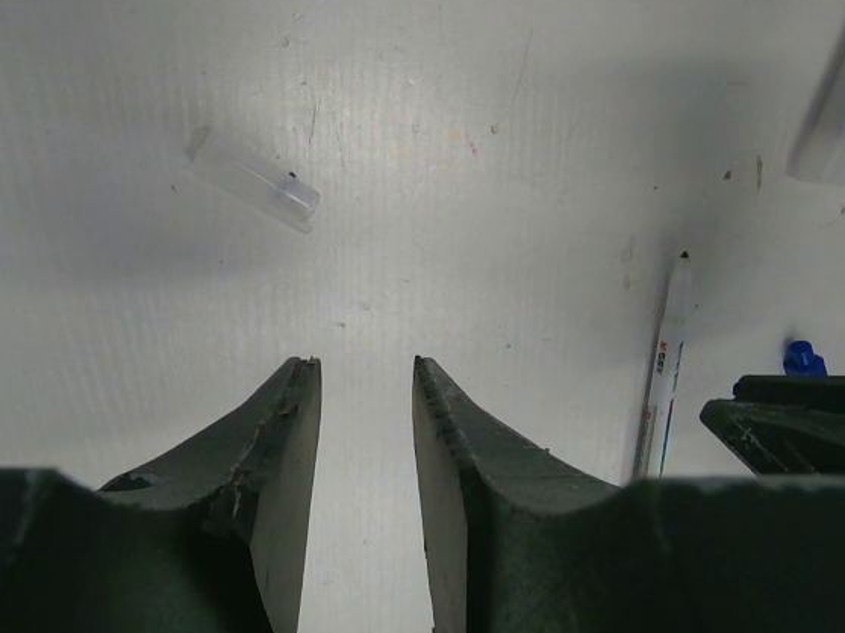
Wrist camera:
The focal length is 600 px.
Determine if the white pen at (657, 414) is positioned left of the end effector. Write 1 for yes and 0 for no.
0
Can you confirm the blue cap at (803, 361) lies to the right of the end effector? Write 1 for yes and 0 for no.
1
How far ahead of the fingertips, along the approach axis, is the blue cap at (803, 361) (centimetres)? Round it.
Estimated 8 centimetres.
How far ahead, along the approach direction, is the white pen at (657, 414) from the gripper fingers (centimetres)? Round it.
6 centimetres.
